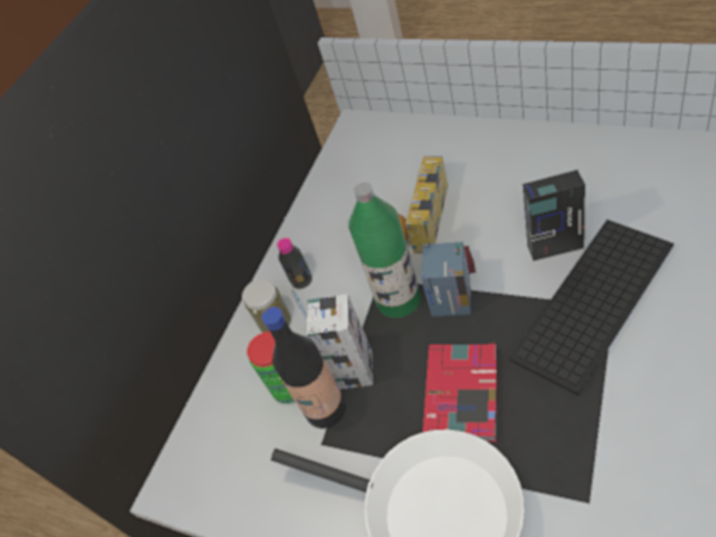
### Quick sanity check: the bottle seen at (x=293, y=264) more than 2 m out from the camera?
(A) Yes
(B) No
B

### How far is the book seen at (x=463, y=390) away from the spot at (x=409, y=375)?
(A) 0.07 m
(B) 0.11 m
(C) 0.04 m
B

### What's the camera's distance to the keyboard seen at (x=591, y=306)?
(A) 2.36 m
(B) 1.26 m
(C) 4.41 m
(D) 8.25 m
B

### what is distance of the spot at (x=383, y=536) to the camera
(A) 1.10 m
(B) 1.90 m
(C) 0.64 m
A

### What's the depth of the spot at (x=409, y=375) in this frame?
(A) 0.58 m
(B) 1.28 m
B

### Determine the distance from the keyboard seen at (x=591, y=306) to the bottle seen at (x=293, y=264).
(A) 3.94 m
(B) 0.56 m
(C) 1.08 m
(D) 2.06 m
B

### What distance is the book seen at (x=463, y=390) from the camera at?
(A) 1.21 m
(B) 2.66 m
(C) 5.84 m
(D) 12.82 m
A

